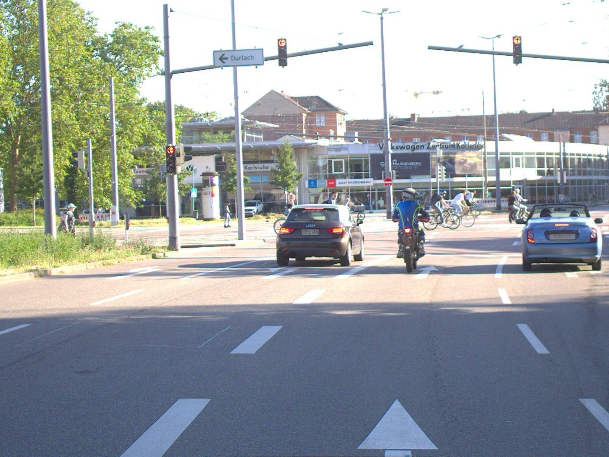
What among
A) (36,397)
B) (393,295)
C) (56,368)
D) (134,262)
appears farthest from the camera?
(134,262)

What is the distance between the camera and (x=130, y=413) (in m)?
9.61

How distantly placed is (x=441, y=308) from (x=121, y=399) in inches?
352

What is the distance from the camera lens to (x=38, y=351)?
44.1ft

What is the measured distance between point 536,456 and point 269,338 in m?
6.90

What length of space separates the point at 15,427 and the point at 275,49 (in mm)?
30062

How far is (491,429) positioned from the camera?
885cm

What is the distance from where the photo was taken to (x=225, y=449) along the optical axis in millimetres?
8213

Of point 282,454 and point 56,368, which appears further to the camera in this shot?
point 56,368

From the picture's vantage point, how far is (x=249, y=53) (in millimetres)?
38396

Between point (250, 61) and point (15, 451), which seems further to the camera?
point (250, 61)

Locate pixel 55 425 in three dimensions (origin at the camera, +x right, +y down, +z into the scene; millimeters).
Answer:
(-1729, 1356, 9079)

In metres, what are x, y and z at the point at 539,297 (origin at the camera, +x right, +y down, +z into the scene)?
(3.64, 1.06, 20.19)

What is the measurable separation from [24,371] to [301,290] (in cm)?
1033

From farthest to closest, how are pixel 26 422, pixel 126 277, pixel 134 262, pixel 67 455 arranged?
pixel 134 262 > pixel 126 277 > pixel 26 422 > pixel 67 455

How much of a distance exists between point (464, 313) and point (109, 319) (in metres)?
4.75

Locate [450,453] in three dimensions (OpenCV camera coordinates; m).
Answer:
(0.89, 1.37, 7.96)

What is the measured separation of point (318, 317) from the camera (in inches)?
674

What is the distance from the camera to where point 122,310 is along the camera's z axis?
60.0 ft

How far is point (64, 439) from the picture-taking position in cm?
855

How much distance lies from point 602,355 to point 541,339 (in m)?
1.45

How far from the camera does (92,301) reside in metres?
19.7

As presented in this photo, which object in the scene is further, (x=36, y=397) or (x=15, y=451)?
(x=36, y=397)
